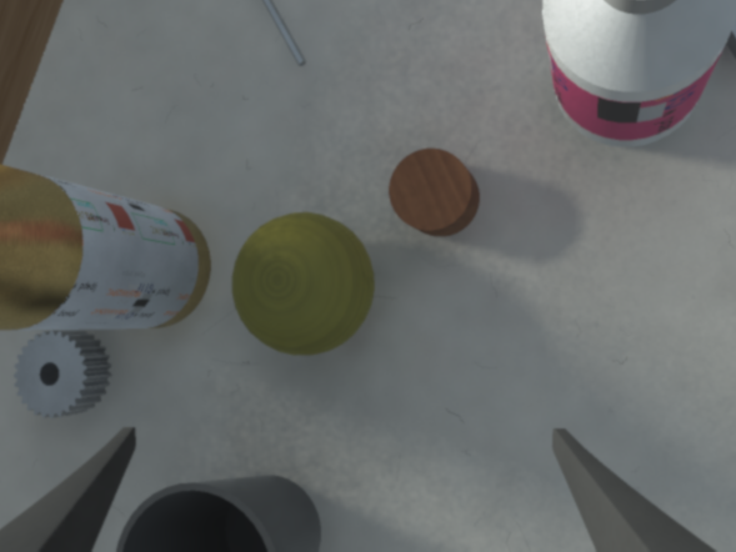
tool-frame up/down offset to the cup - 6 inches down
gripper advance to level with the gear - 10 inches
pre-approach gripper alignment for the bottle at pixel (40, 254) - 4 inches to the left, then 0 inches up
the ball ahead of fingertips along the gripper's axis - 7 inches
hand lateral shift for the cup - 2 inches to the left
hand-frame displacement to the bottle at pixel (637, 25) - 4 inches to the right, then 3 inches up, then 5 inches forward
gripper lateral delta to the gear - 6 inches to the left
